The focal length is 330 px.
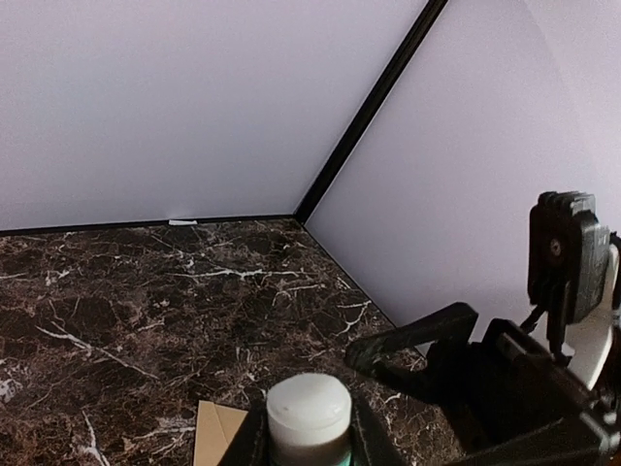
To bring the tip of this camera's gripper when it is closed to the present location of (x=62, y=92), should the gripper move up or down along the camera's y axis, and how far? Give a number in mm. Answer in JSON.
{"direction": "up", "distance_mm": 243}

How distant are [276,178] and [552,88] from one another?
0.662 meters

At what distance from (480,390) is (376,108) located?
0.752 metres

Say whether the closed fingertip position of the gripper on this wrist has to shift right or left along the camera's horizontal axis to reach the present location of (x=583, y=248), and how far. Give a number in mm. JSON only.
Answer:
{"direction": "right", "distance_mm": 106}

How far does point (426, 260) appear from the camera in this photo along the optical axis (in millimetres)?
737

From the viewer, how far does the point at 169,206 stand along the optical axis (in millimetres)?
613

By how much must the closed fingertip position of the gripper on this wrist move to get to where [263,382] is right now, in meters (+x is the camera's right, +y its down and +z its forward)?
(-0.057, 0.153, 0.344)

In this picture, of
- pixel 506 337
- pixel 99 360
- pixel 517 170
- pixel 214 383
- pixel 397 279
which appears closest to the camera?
pixel 506 337

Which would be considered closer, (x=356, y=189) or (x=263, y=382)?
(x=263, y=382)

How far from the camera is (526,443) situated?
0.265 feet

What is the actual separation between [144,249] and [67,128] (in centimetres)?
23.5

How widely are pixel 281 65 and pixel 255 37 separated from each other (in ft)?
0.287

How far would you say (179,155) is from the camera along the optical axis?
552mm

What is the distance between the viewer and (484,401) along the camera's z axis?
0.486 feet

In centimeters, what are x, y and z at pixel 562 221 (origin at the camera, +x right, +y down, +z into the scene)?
(10.6, -0.5, 10.7)

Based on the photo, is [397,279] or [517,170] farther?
[397,279]

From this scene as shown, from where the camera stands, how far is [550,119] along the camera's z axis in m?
0.523

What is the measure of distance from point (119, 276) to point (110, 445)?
25.3 cm

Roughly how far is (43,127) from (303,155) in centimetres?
56.9

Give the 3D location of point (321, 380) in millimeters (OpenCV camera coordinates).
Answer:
(5, 36, 78)

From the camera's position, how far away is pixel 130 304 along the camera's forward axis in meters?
0.420

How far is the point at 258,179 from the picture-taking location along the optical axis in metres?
0.740

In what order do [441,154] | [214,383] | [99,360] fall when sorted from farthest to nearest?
[441,154] > [214,383] > [99,360]

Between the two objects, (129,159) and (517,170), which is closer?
(129,159)

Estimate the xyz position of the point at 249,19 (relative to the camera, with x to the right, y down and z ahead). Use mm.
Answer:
(-83, -340, 449)

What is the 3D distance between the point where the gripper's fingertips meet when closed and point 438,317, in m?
0.111

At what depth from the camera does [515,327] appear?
0.162 meters
